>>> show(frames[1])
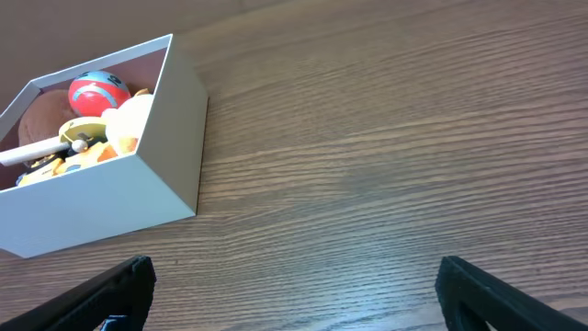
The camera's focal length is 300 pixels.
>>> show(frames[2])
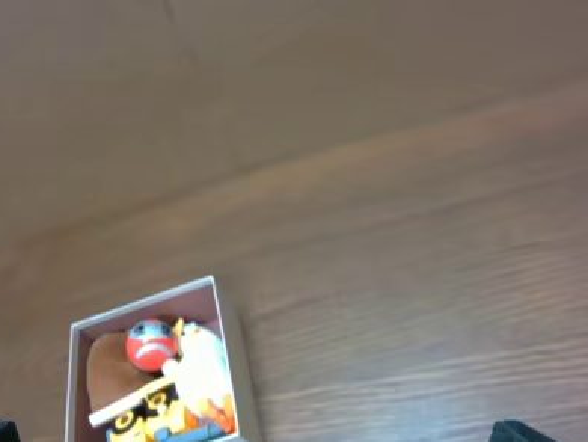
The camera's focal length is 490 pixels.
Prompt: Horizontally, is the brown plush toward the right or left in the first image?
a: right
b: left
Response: b

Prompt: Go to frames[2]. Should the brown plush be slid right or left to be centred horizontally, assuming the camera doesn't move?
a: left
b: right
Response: b

